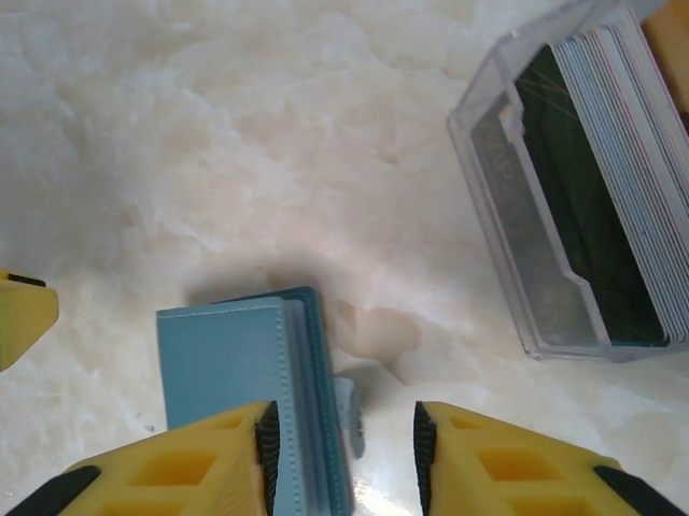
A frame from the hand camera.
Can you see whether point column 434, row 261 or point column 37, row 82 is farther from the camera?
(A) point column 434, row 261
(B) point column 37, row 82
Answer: (B) point column 37, row 82
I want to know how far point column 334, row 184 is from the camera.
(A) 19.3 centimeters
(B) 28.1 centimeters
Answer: (A) 19.3 centimeters
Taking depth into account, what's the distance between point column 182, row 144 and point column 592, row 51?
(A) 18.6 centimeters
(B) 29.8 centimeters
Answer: (A) 18.6 centimeters
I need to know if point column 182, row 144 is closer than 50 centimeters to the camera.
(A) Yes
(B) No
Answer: (A) Yes
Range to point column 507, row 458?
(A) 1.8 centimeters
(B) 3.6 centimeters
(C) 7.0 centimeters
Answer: (C) 7.0 centimeters
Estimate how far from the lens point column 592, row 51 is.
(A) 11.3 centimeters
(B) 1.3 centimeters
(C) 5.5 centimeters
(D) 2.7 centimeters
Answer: (A) 11.3 centimeters
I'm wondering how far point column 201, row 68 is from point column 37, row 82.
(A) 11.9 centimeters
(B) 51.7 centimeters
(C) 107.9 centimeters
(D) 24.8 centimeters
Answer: (A) 11.9 centimeters
